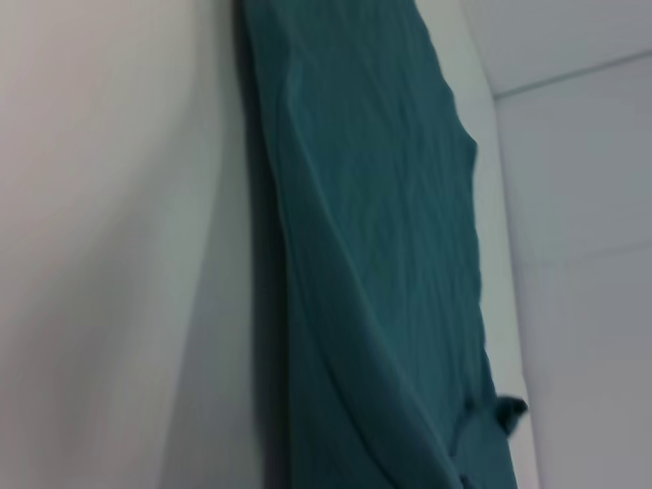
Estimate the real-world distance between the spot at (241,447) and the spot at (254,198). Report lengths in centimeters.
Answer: ~11.3 cm
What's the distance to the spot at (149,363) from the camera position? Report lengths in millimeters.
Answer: ~211 mm
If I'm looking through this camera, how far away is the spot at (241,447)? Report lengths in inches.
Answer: ~9.8 in
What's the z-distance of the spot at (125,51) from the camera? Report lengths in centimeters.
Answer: ~23.0 cm
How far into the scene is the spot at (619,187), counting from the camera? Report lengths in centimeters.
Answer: ~101.2 cm
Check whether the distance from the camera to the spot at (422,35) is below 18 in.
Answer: no
